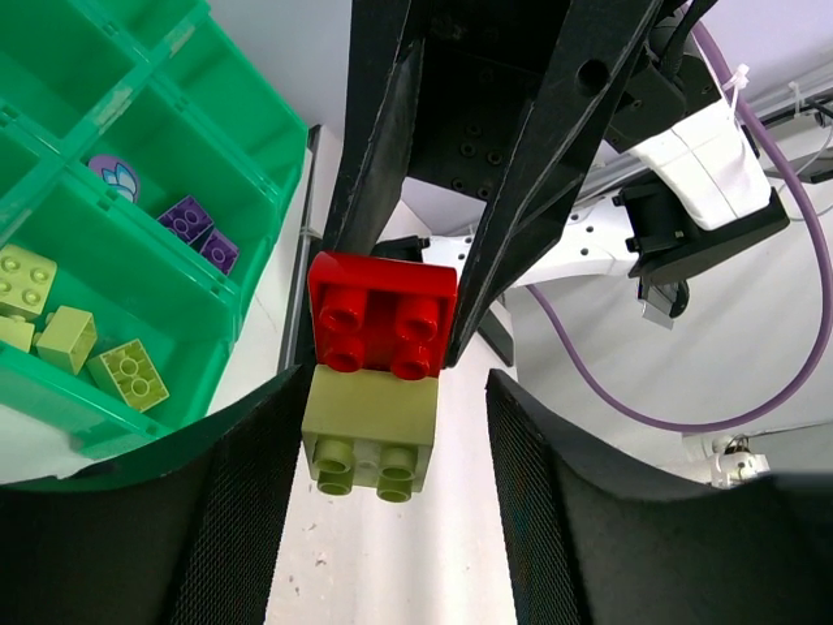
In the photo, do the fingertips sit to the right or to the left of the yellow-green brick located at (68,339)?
Right.
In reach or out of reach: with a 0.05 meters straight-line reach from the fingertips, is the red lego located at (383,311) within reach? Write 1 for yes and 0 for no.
1
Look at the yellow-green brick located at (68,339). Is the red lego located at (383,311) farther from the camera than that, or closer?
Closer.
